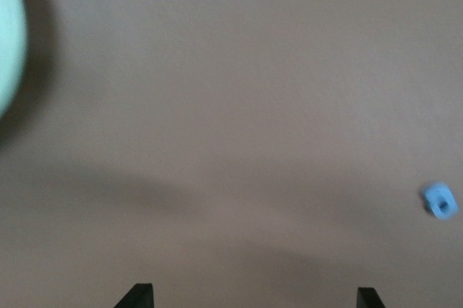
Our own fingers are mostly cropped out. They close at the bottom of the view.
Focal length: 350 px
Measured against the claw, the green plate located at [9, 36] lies left.
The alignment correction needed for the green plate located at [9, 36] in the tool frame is 16.8 cm left and 14.7 cm up.
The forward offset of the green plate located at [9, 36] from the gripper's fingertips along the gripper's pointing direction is 7.6 cm.
